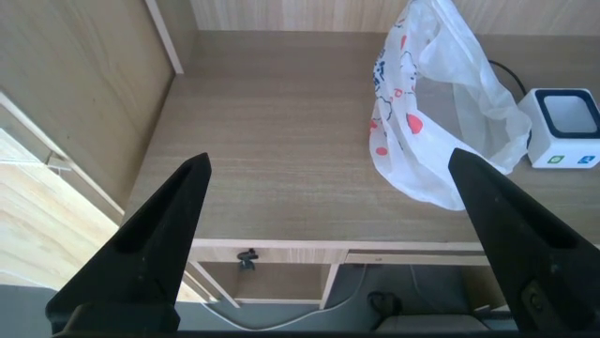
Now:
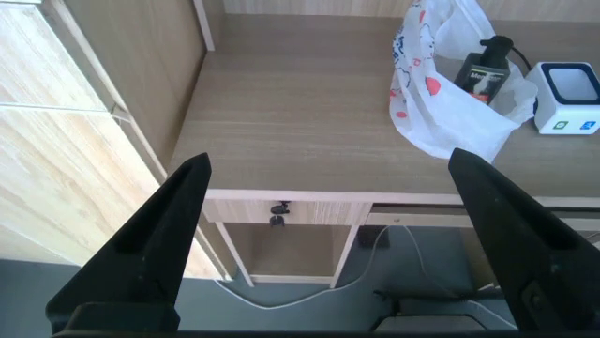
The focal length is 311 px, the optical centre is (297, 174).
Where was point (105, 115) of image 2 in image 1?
[39, 165]
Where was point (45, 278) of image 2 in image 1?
[23, 300]
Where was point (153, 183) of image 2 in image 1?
[110, 225]
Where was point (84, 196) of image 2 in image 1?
[42, 235]
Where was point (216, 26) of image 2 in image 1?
[185, 47]
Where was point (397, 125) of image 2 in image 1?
[376, 164]
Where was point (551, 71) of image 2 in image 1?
[546, 99]
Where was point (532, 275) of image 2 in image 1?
on the gripper
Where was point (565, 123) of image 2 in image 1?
[561, 157]
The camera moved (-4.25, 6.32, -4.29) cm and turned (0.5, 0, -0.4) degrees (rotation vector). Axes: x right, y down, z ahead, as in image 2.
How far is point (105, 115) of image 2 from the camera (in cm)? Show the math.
Match in image 1: (39, 165)
Lens distortion: small
With the camera's turn undone = (39, 165) rotated by (-0.5, 0, 0.4) degrees = (39, 166)
Shift in x = 39 - 105 = -66 px
Pixels from centre = 39 - 297 = -258 px
Depth = (focal length * move right - pixels from centre * move ahead) / shift = (311 * (-4.25) - (-258) * (-4.29)) / (-66) = (-1321.75 - 1106.82) / (-66) = -2428.57 / (-66) = 36.8 cm
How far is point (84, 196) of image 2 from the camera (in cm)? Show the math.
Match in image 1: (42, 235)
Lens distortion: small
With the camera's turn undone = (42, 235) rotated by (-0.5, 0, 0.4) degrees = (41, 236)
Shift in x = 41 - 84 = -43 px
Pixels from centre = 41 - 297 = -256 px
Depth = (focal length * move right - pixels from centre * move ahead) / shift = (311 * (-4.25) - (-256) * (-4.29)) / (-43) = (-1321.75 - 1098.24) / (-43) = -2419.99 / (-43) = 56.3 cm
